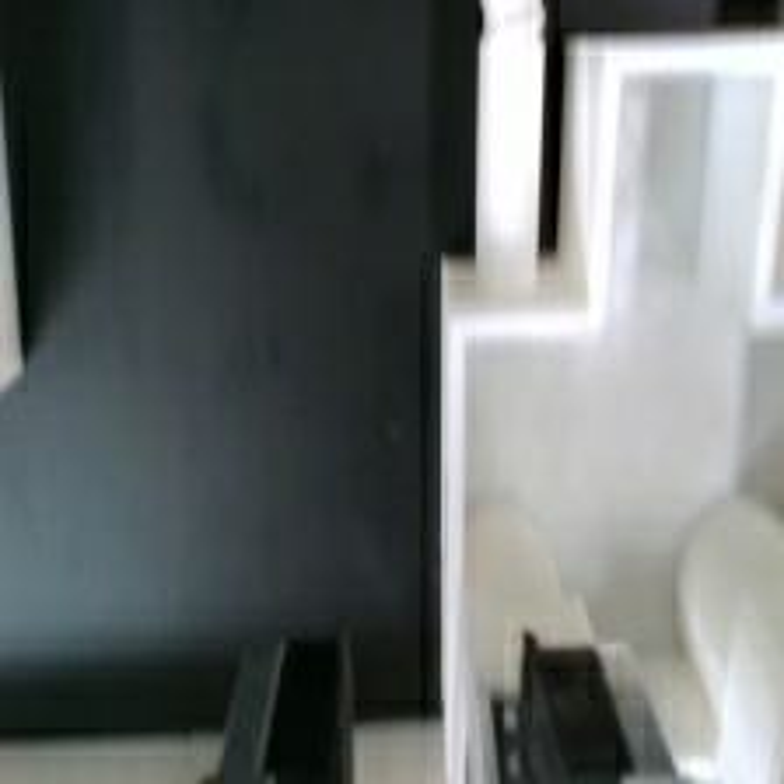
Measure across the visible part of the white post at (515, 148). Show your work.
True span ~ 1.5 cm
Opposite edges: (476, 147), (539, 149)
Span in the image = sqrt((539 - 476)**2 + (149 - 147)**2) = 63 px
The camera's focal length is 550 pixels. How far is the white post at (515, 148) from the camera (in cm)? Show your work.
Depth = focal length * true span / span in the image = 550 * 1.5 / 63 = 13.1 cm
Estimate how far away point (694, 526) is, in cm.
16.3
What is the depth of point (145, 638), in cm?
17.4
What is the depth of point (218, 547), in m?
0.17
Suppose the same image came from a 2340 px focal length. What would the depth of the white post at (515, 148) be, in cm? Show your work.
Depth = focal length * true span / span in the image = 2340 * 1.5 / 63 = 55.7 cm
